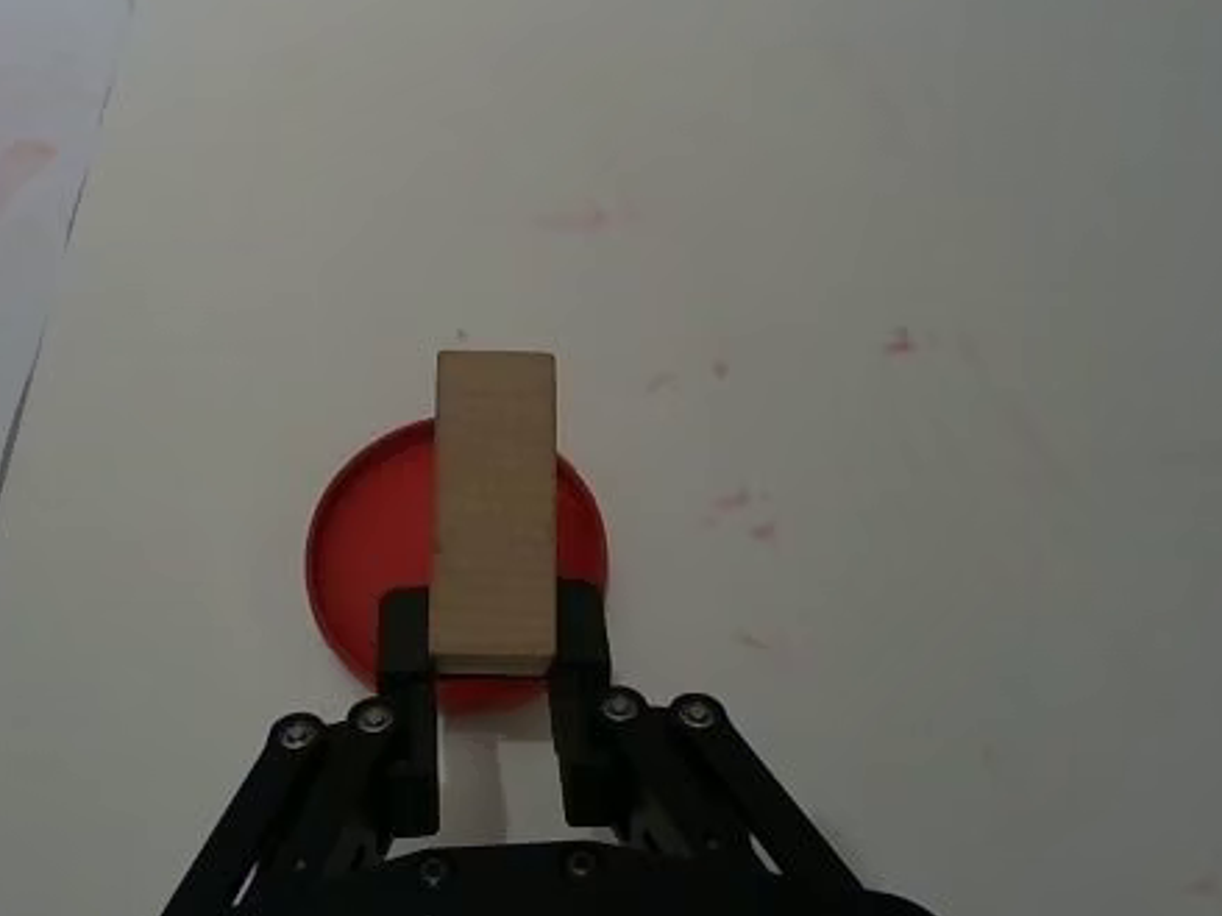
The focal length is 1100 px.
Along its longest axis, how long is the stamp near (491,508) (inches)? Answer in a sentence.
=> In real life, the stamp near (491,508) is about 1.9 in long.
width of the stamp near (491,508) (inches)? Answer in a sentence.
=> Edge to edge, the stamp near (491,508) spans 0.7 in.
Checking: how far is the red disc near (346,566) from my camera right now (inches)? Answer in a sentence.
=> The red disc near (346,566) lies at roughly 9.1 in from the camera.
